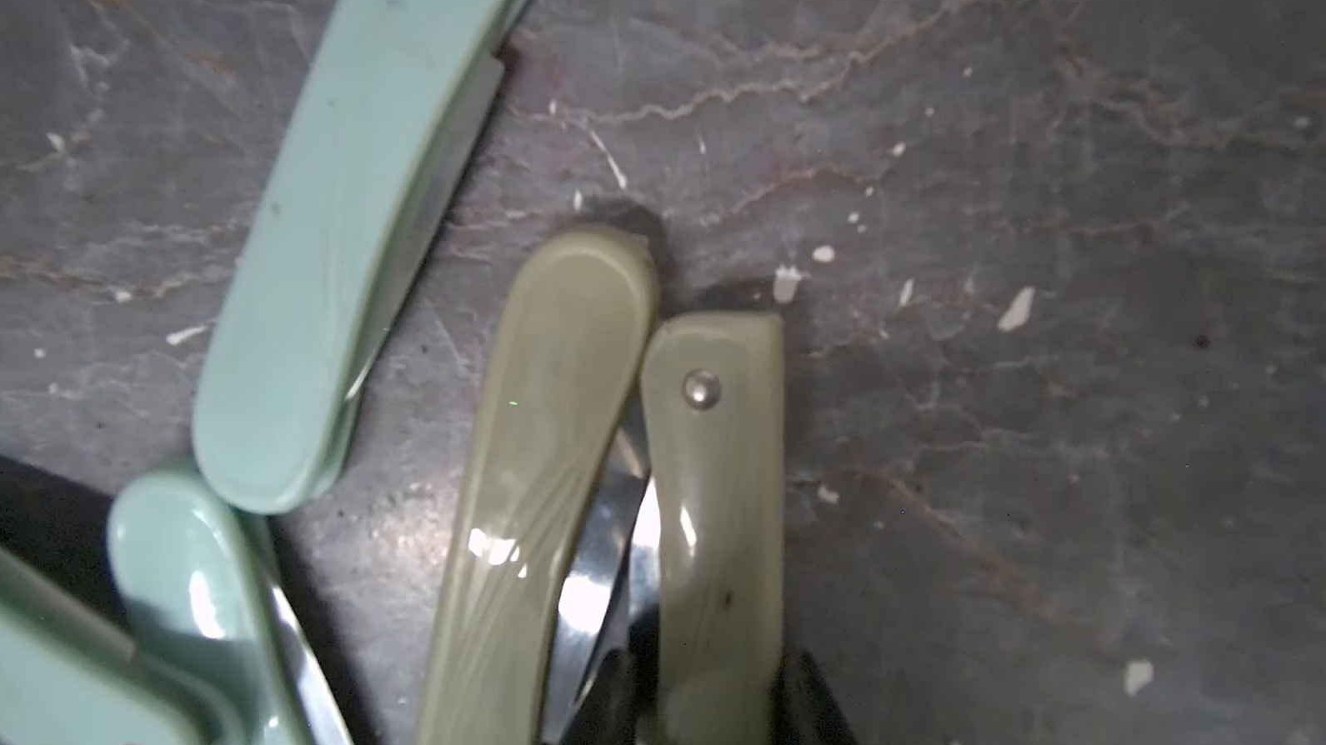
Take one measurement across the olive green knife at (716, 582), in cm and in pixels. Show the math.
True span: about 1.8 cm
Edge pixels: (657, 582), (783, 584)
Span in pixels = sqrt((783 - 657)^2 + (584 - 582)^2) = 126 px
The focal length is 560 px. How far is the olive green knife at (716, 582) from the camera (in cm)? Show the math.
Depth = focal length * true span / span in pixels = 560 * 1.8 / 126 = 8.0 cm
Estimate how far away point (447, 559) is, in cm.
8.8
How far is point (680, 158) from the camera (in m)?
0.09
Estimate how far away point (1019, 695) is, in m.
0.10
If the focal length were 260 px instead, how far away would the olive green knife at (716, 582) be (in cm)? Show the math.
Depth = focal length * true span / span in pixels = 260 * 1.8 / 126 = 3.7 cm
